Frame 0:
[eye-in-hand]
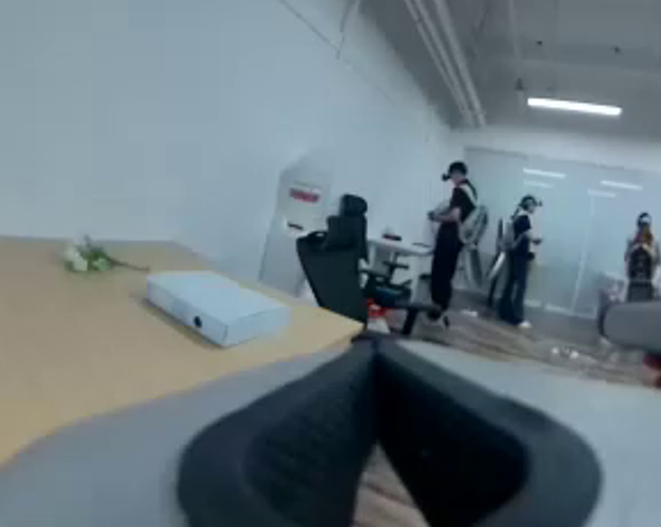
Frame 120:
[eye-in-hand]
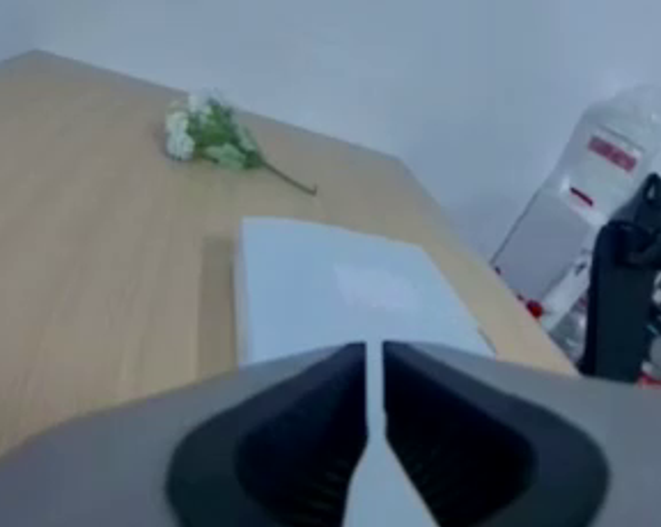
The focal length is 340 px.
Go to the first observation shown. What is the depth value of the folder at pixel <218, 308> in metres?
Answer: about 0.87 meters
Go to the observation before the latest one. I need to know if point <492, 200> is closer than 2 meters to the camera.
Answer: no
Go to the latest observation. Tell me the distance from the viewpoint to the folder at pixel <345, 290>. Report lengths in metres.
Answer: about 0.33 meters
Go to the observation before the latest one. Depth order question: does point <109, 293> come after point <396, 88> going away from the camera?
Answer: no
